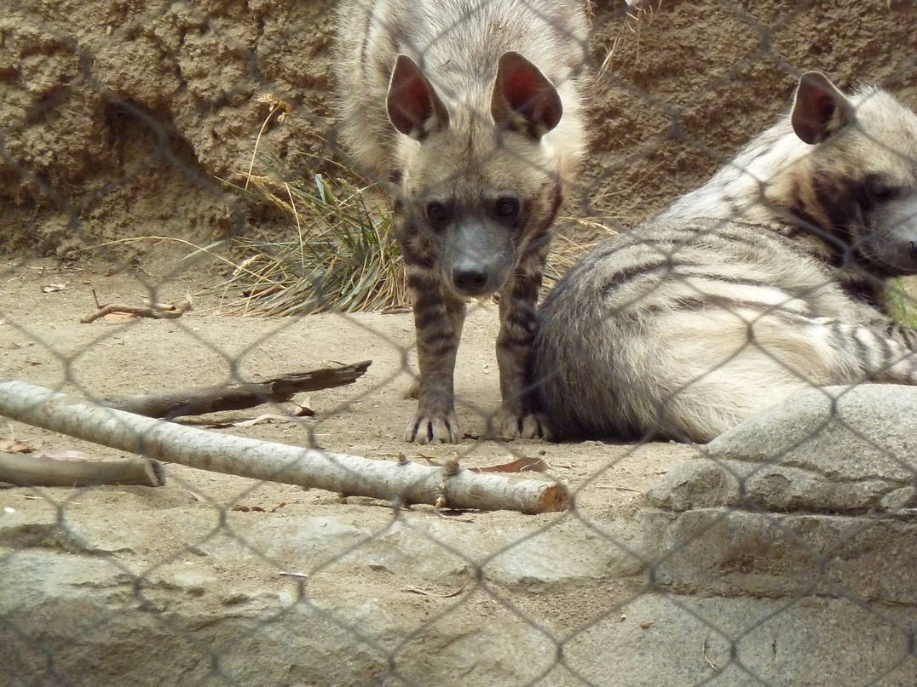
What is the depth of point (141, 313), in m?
9.48
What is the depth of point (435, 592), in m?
6.64
